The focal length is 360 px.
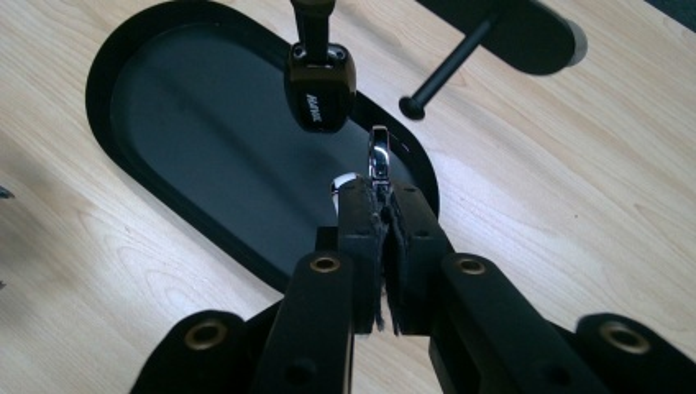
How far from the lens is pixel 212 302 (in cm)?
27.5

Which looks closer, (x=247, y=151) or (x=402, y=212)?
(x=402, y=212)

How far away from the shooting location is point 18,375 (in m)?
0.262

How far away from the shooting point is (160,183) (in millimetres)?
288

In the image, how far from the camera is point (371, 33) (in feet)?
1.042

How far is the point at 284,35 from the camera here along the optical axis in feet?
1.035

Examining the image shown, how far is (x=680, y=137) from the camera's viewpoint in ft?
1.014

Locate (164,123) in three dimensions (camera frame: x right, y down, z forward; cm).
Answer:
(-15.2, -6.1, 29.6)

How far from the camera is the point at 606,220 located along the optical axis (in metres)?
0.294

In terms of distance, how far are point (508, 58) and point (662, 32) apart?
0.338 meters

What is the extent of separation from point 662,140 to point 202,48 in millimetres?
407

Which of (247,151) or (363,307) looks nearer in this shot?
(363,307)

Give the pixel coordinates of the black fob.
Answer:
(320, 91)

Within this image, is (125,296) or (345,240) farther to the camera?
(125,296)

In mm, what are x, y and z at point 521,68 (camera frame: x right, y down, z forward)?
(56, -41, 114)

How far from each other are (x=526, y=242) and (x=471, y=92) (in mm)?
135

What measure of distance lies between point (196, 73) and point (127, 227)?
140mm

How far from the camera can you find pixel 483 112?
1.010 feet
